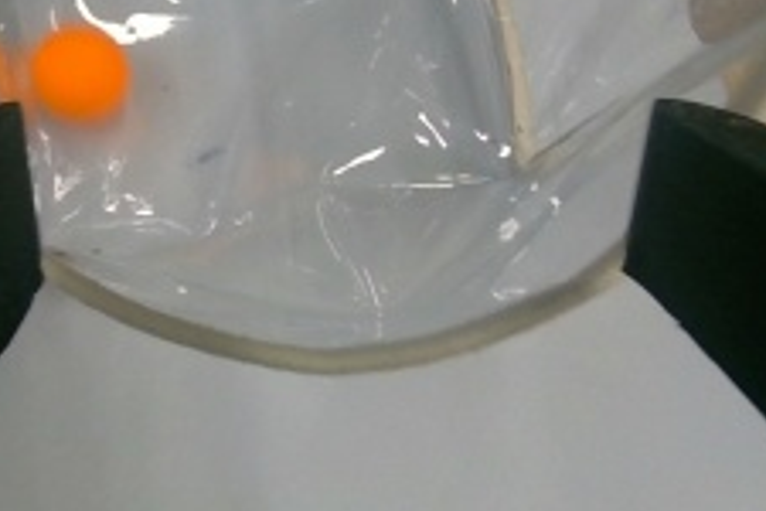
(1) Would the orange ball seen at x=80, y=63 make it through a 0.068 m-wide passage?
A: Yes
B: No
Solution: A: Yes
